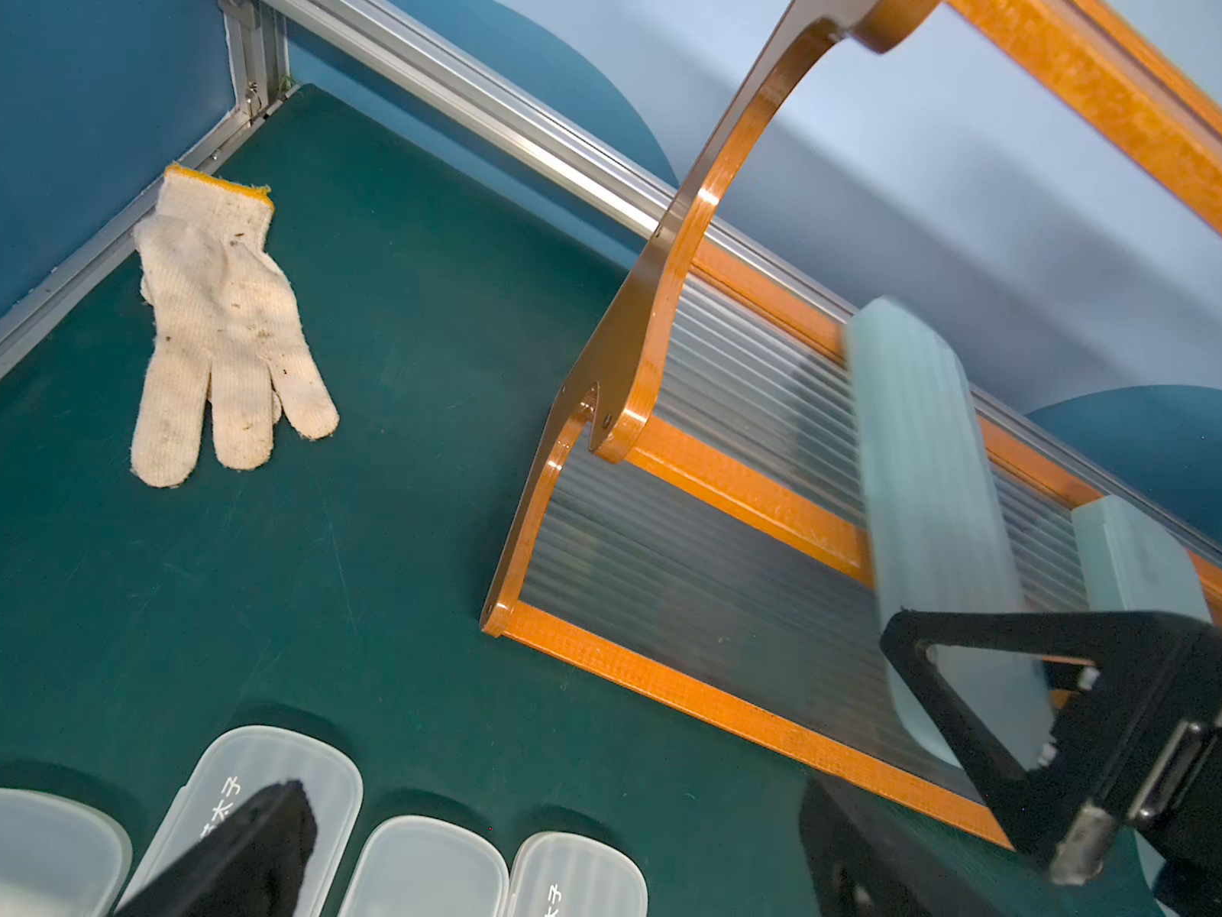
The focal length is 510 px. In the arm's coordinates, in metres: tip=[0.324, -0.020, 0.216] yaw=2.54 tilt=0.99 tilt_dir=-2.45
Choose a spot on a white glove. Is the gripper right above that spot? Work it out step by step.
White glove: at (223, 318)
Spot straight below the gripper: (408, 777)
Offset right in the picture ≈ -0.139 m
Offset up in the picture ≈ 0.233 m
Picture right, in the arm's axes = (cos(yaw), sin(yaw)) = (cos(2.54), sin(2.54)) = (-0.824, 0.566)
Picture up, in the arm's axes = (-sin(yaw), cos(yaw)) = (-0.566, -0.824)
Move = offset right × picture right + offset up × picture up = -0.139 × (-0.824, 0.566) + 0.233 × (-0.566, -0.824) = (-0.017, -0.271) m
New position = tip + move = (0.324, -0.020) + (-0.017, -0.271) = (0.307, -0.291) m
Distance to move = √((-0.017)² + (-0.271)²) = 0.272 m
Lined up (within 0.02 m)? 0.272 ≥ 0.02, so no
